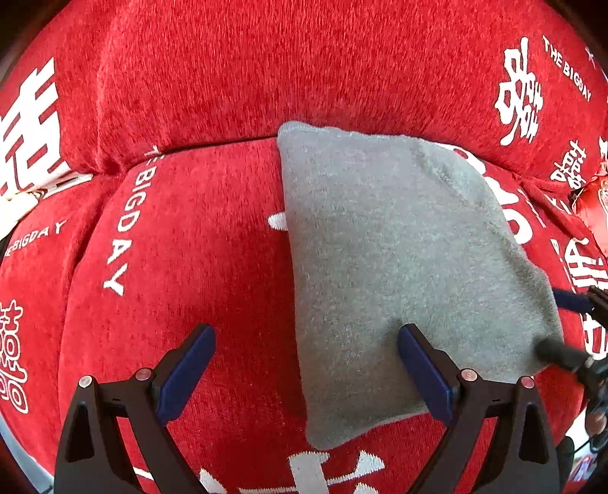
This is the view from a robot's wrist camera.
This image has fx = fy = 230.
Prompt: Let me know the depth of the spot at pixel (179, 193). In inches, please.
Response: Relative to the camera, the spot at pixel (179, 193) sits at a depth of 8.8 inches.

Prompt: Could you check which is nearer to the camera, the spot at pixel (255, 79) or the folded grey cloth located at (395, 266)?
Response: Depth-wise, of the spot at pixel (255, 79) and the folded grey cloth located at (395, 266), the nearer is the folded grey cloth located at (395, 266).

Prompt: Depth estimate for the red sofa cover located at (190, 247), please. In inches, please.
Response: From the viewpoint of this photo, the red sofa cover located at (190, 247) is 7.4 inches away.

Prompt: What distance separates the spot at pixel (487, 342) from the camera in inches?
Response: The distance from the camera to the spot at pixel (487, 342) is 4.2 inches.

Prompt: Identify the one closer to the camera: the spot at pixel (180, 144) or the spot at pixel (106, 294).
Response: Of the spot at pixel (180, 144) and the spot at pixel (106, 294), the one in front from the camera's view is the spot at pixel (106, 294).

Prompt: Report the depth value at the spot at pixel (129, 329). In inches, please.
Response: The camera is separated from the spot at pixel (129, 329) by 5.7 inches.

Prompt: I need to know: is the spot at pixel (288, 277) over 3 inches from the camera?
Response: Yes

